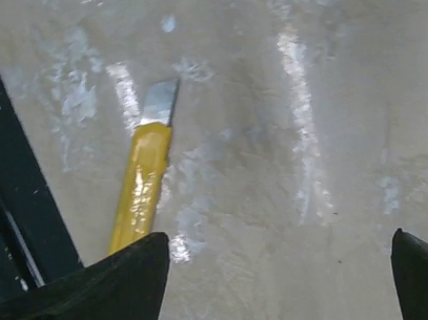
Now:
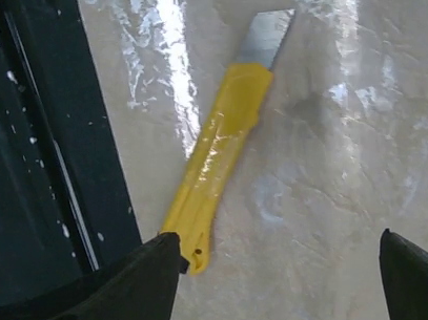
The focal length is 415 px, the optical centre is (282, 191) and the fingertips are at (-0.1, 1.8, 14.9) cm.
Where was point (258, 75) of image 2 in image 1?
[159, 130]
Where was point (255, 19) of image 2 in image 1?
[149, 90]
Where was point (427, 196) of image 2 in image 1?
[319, 204]
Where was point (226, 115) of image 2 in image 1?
[141, 166]
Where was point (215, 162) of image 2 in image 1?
[138, 205]
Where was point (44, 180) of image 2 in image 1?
[0, 244]
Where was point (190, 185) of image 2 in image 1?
[121, 226]
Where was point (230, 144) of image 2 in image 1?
[148, 188]
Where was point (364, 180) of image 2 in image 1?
[265, 200]
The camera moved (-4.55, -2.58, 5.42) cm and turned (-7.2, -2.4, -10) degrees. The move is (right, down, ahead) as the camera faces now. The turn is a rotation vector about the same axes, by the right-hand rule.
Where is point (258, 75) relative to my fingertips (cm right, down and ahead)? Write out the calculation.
Same point in image 1: (159, 130)
Lens distortion: small
Without the rotation = (159, 130) rotated by (7.2, 2.4, 10) degrees = (191, 57)
Shift in x = 191 - 258 = -67 px
Pixels from centre = 191 - 282 = -91 px
Depth = (focal length * move right - pixels from centre * move ahead) / shift = (415 * (-4.55) - (-91) * 5.42) / (-67) = (-1888.25 - (-493.22)) / (-67) = -1395.03 / (-67) = 20.8 cm
Right of the camera = (x - centre x) * depth / focal length = (258 - 282) * 20.8 / 415 = -1.2 cm
Down from the camera = (y - centre y) * depth / focal length = (75 - 191) * 20.8 / 415 = -5.8 cm
From the fingertips = (right, down, depth) - fingertips = (-1.2, -5.8, 20.8) - (-0.1, 1.8, 14.9) = (-1.1, -7.6, 5.9) cm
If I closed now, would that point be between the fingertips? no
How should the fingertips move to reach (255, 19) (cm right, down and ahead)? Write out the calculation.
Same point in image 1: (149, 90)
Lens distortion: small
Without the rotation = (149, 90) rotated by (7.2, 2.4, 10) degrees = (187, 13)
Shift in x = 187 - 255 = -68 px
Pixels from centre = 187 - 282 = -95 px
Depth = (focal length * move right - pixels from centre * move ahead) / shift = (415 * (-4.55) - (-95) * 5.42) / (-68) = (-1888.25 - (-514.9)) / (-68) = -1373.35 / (-68) = 20.2 cm
Right of the camera = (x - centre x) * depth / focal length = (255 - 282) * 20.2 / 415 = -1.3 cm
Down from the camera = (y - centre y) * depth / focal length = (19 - 191) * 20.2 / 415 = -8.4 cm
From the fingertips = (right, down, depth) - fingertips = (-1.3, -8.4, 20.2) - (-0.1, 1.8, 14.9) = (-1.2, -10.2, 5.3) cm
If I closed now, would that point be between the fingertips? no
